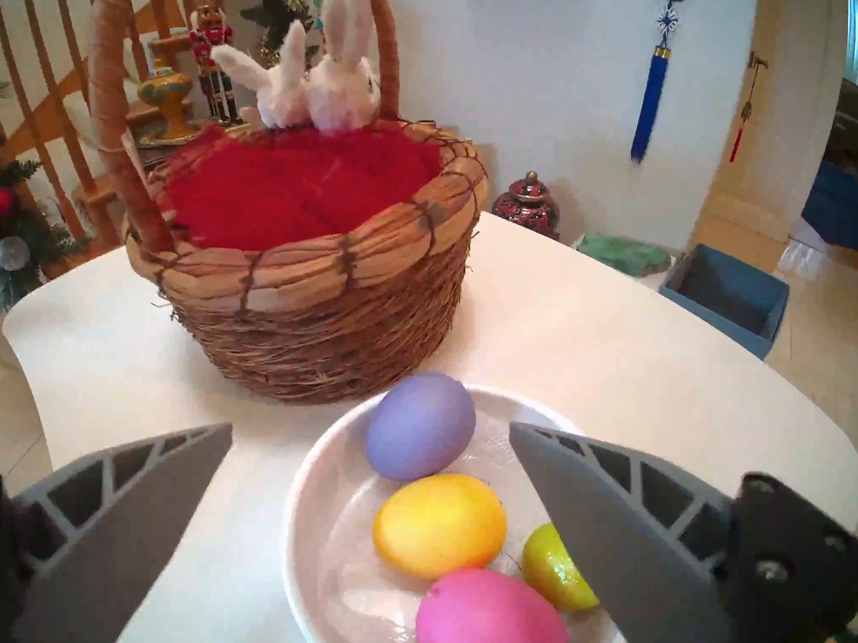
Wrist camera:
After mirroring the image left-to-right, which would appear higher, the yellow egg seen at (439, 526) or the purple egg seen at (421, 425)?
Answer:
the purple egg
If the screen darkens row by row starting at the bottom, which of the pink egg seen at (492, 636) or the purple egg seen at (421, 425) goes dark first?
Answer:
the pink egg
